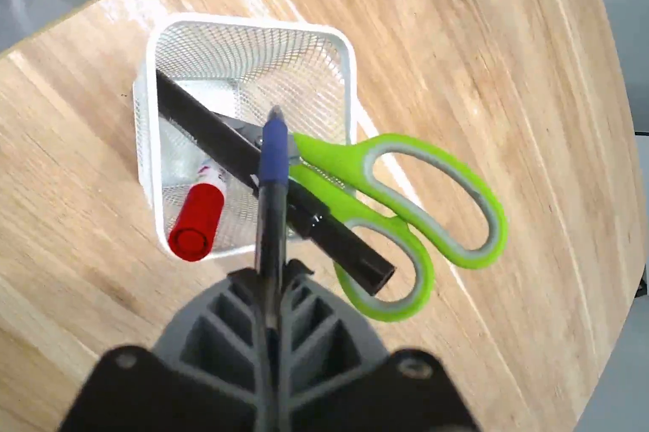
Q: Moving the center of a region of interest from the black marker at [231, 143] over to the scissors, is the horizontal move to the left or right?
A: right
Q: Would the red-capped marker at [197, 224] appear on the right or left if this photo were shown mirrored?
A: right
Q: If this photo were printed on thin paper and held up to a light, would the scissors look to the left or right of the black marker at [231, 143] when seen from the back?
A: left
Q: With pixel x increasing to the right, is the red-capped marker at [197, 224]'s x-coordinate minus the image centre's x positive or negative?
A: negative
